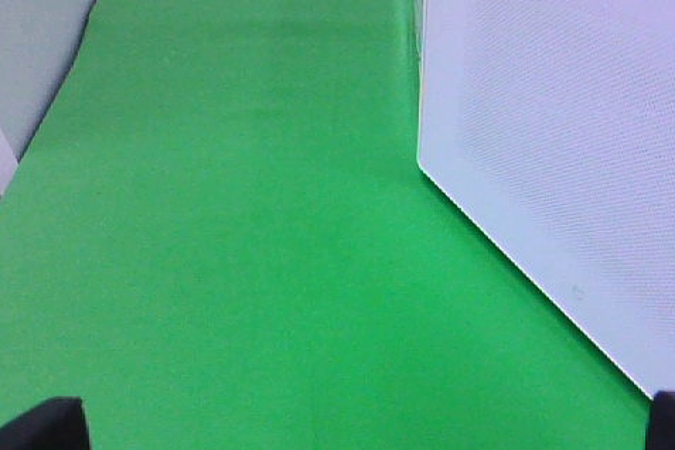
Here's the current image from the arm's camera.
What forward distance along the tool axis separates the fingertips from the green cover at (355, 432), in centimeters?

24.5 centimeters from the fingertips.

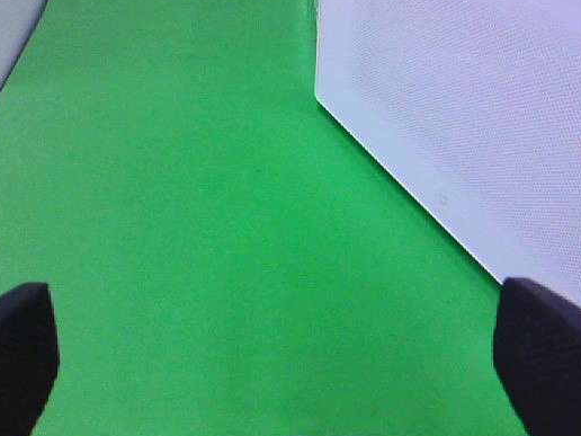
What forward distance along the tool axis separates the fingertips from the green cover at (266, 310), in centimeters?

24.5 centimeters from the fingertips.

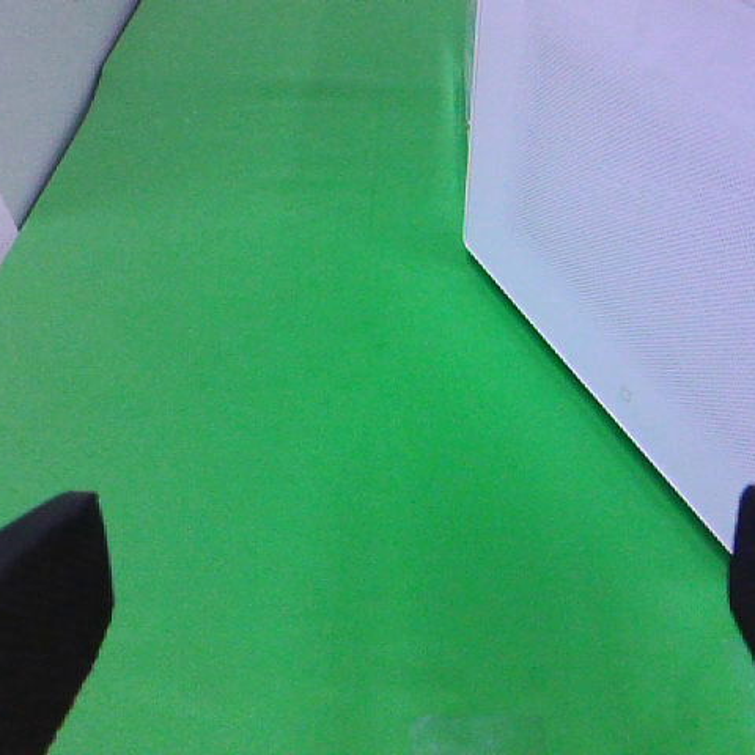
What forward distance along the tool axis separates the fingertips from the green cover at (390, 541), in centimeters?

22.6 centimeters from the fingertips.

